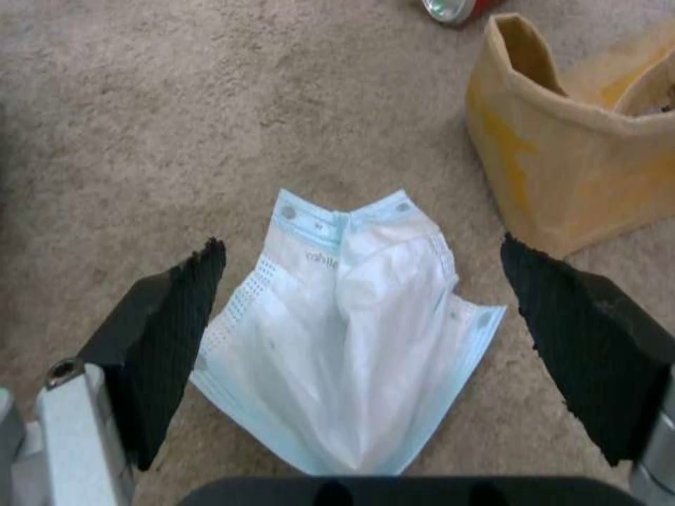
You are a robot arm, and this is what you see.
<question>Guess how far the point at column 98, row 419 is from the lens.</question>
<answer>6.2 centimeters</answer>
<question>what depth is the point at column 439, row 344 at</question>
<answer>14.2 centimeters</answer>
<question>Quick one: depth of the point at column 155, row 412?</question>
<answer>7.9 centimeters</answer>
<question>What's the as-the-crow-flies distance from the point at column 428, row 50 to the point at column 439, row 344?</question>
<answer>19.8 centimeters</answer>
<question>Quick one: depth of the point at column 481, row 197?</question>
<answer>19.9 centimeters</answer>
